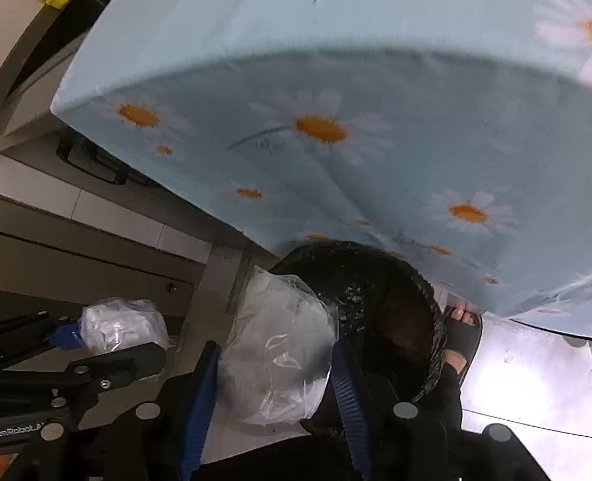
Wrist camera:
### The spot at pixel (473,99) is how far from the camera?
approx. 8.3 cm

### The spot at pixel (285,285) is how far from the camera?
approx. 12.8 cm

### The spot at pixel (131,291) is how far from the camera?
approx. 86.3 cm

